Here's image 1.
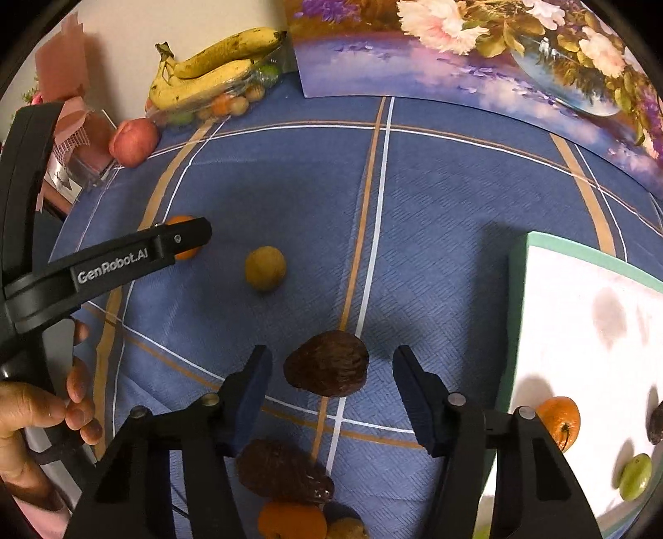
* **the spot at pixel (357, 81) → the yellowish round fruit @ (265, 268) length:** 8.8 inches.
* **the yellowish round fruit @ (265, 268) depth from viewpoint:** 5.7 inches.
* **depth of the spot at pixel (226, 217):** 7.3 inches.
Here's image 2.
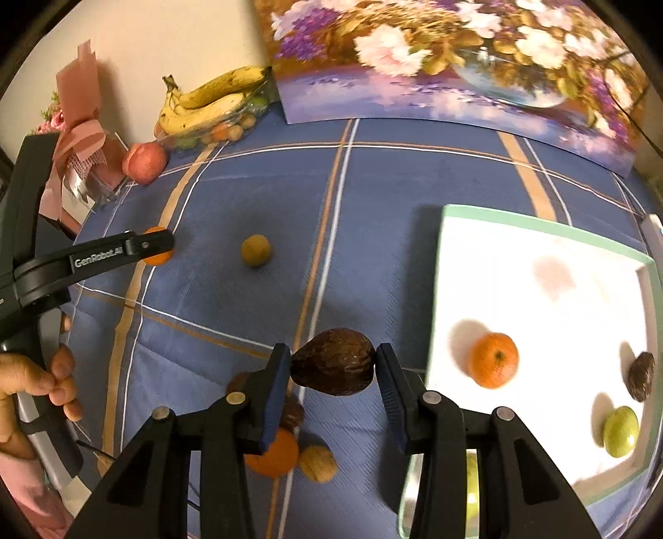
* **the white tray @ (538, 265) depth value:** 6.3 inches.
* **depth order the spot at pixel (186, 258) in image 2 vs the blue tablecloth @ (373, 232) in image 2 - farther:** The spot at pixel (186, 258) in image 2.
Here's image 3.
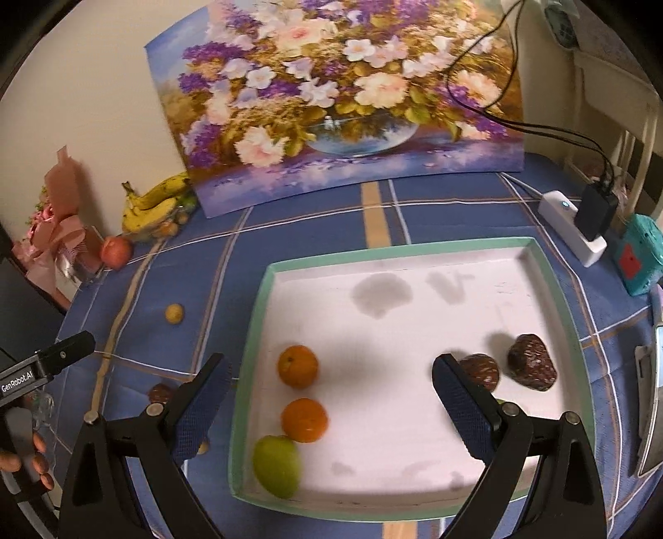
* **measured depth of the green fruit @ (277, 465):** 5.6 inches.
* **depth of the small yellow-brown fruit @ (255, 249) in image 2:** 8.0 inches.
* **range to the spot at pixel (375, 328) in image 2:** 6.9 inches.
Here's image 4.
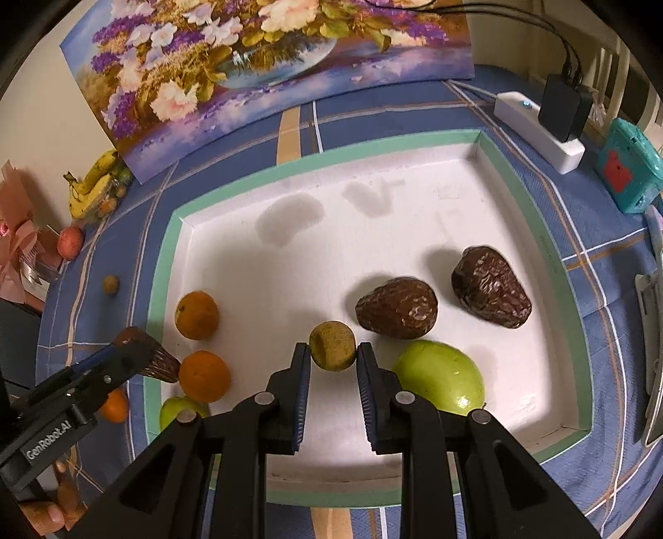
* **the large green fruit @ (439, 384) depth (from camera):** 3.8 inches.
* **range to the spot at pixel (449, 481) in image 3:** 5.2 inches.
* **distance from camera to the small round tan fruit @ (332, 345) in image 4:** 4.5 inches.
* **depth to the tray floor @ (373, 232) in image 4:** 6.9 inches.
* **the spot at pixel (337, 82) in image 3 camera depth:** 10.8 inches.
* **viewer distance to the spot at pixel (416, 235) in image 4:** 6.5 inches.
